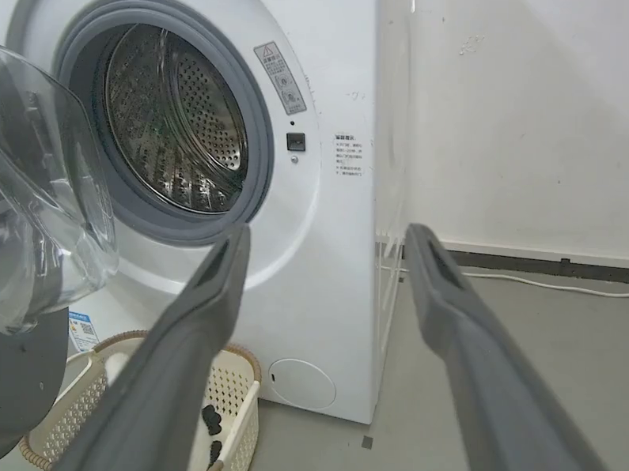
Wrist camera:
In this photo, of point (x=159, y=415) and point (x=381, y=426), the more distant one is point (x=381, y=426).
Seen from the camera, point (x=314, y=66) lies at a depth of 39.0 centimetres.
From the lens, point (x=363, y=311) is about 52.1 centimetres away.
